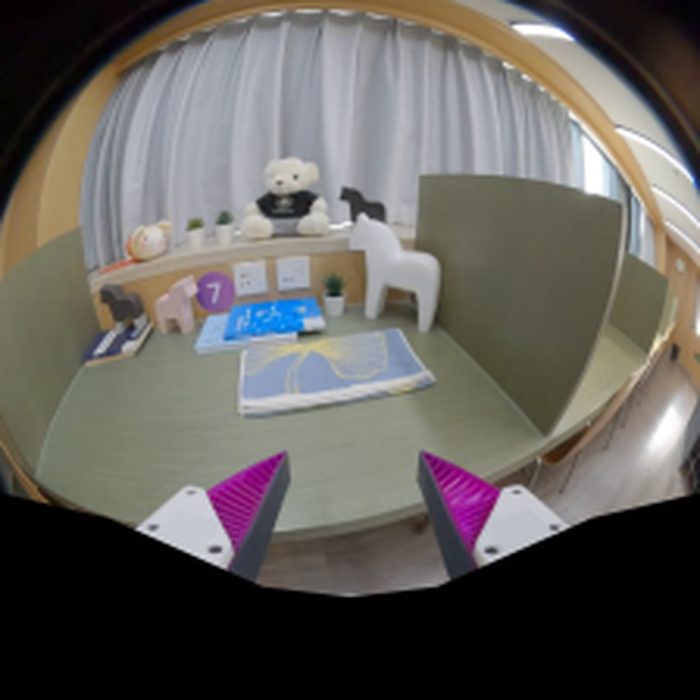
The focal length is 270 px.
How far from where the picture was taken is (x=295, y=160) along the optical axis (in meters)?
0.63

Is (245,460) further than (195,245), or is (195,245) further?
(195,245)

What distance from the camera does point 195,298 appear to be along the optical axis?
2.201 feet

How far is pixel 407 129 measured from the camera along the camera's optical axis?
2.964ft

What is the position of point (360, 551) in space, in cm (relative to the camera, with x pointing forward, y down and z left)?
(81.2, 75.6, -3.9)

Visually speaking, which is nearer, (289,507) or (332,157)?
(289,507)

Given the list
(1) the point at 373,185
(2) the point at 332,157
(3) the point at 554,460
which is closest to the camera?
(3) the point at 554,460

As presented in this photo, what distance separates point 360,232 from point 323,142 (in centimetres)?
53.5

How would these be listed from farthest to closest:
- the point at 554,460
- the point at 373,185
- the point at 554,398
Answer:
1. the point at 373,185
2. the point at 554,460
3. the point at 554,398

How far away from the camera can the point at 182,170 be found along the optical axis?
77.0 cm

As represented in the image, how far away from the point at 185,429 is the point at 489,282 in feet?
2.01

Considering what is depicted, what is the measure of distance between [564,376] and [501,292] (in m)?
0.20

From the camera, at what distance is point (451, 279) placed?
599 millimetres

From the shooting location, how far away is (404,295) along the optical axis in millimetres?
825

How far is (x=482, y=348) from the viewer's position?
1.724 feet

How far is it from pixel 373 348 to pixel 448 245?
0.31 meters

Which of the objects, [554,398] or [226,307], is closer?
[554,398]

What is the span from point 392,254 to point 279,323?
0.31 meters

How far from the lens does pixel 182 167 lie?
762mm

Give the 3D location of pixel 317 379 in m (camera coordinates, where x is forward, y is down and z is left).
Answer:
(0.482, 0.054, 0.059)

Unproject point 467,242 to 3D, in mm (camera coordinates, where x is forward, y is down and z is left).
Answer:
(515, -228, -249)

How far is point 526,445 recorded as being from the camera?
1.176 ft

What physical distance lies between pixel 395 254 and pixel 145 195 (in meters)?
1.04
